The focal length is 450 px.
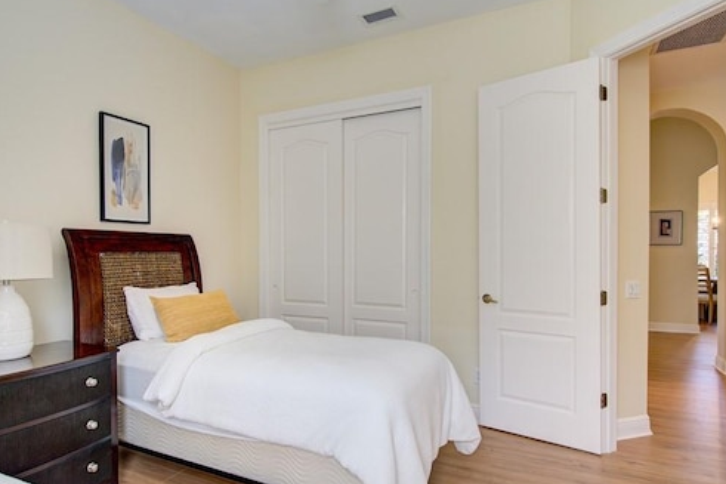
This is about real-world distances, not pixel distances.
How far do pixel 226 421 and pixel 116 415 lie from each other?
0.69 meters

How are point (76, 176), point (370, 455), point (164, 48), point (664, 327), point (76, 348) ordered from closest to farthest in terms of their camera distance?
point (370, 455)
point (76, 348)
point (76, 176)
point (164, 48)
point (664, 327)

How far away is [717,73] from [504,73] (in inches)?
113

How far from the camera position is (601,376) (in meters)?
2.77

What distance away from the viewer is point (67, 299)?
262 cm

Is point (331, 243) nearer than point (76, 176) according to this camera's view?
No

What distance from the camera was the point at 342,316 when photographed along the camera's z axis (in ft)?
12.4

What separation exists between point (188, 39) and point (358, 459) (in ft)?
11.0

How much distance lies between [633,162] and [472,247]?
119cm

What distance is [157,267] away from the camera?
120 inches

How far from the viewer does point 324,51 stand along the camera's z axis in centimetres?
382

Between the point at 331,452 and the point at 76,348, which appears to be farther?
the point at 76,348

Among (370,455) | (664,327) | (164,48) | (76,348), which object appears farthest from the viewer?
(664,327)

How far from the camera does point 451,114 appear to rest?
3398mm

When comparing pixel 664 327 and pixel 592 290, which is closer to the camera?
pixel 592 290

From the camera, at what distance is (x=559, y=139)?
2919 millimetres

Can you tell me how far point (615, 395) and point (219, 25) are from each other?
3762 mm

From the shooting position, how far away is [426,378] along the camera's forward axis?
2.11m

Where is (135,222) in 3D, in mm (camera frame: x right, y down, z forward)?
(-1604, -133, 3065)

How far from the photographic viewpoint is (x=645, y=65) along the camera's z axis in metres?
3.18

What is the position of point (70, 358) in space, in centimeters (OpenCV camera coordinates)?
(-140, 56, 205)

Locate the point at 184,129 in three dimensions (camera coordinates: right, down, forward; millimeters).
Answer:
(-1435, -894, 3528)

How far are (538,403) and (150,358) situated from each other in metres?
2.42
